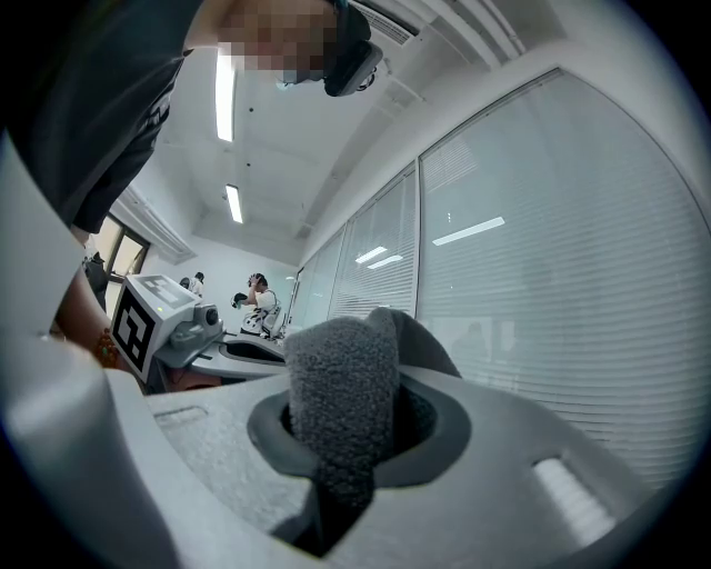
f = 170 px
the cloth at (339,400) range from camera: 0.063 m
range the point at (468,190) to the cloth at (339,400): 0.940 m
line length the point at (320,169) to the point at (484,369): 3.414 m
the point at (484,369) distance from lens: 0.437 m
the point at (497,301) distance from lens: 0.470 m
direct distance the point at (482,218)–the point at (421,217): 0.384 m
